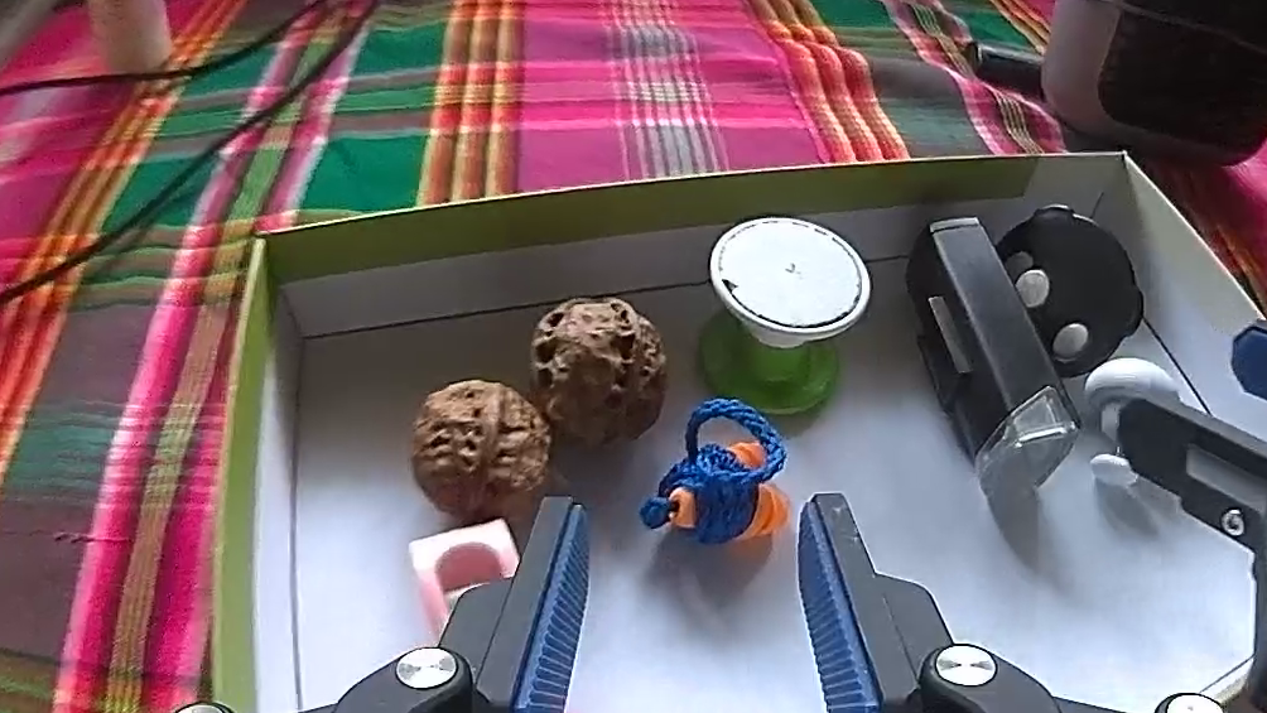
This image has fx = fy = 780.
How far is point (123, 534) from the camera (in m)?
0.137
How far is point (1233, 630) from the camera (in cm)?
14.3
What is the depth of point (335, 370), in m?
0.171
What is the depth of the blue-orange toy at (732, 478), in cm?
15.3
